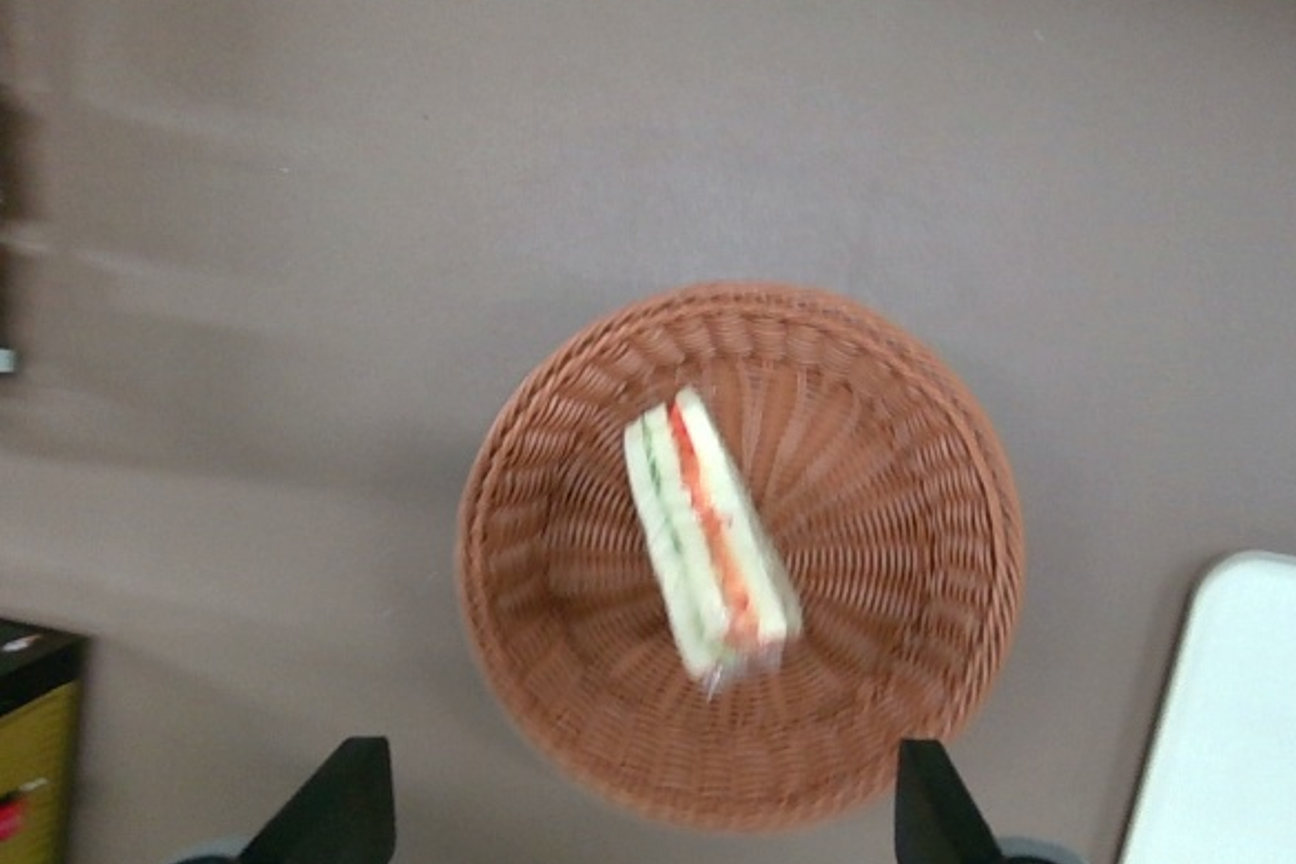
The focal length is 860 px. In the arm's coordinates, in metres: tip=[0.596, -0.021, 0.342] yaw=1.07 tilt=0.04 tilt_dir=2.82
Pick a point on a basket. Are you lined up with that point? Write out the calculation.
Basket: at (869, 455)
Where the gripper would land: (689, 523)
Offset right in the picture ≈ 0.097 m
Offset up in the picture ≈ 0.023 m
Picture right, in the arm's axes = (cos(yaw), sin(yaw)) = (cos(1.07), sin(1.07)) = (0.480, 0.877)
Picture up, in the arm's axes = (-sin(yaw), cos(yaw)) = (-0.877, 0.480)
Move = offset right × picture right + offset up × picture up = 0.097 × (0.480, 0.877) + 0.023 × (-0.877, 0.480) = (0.026, 0.096) m
Target = tip + move = (0.596, -0.021) + (0.026, 0.096) = (0.622, 0.075) m
Distance to move = √(0.026² + 0.096²) = 0.099 m
Lined up (within 0.02 m)? 0.099 ≥ 0.02, so no
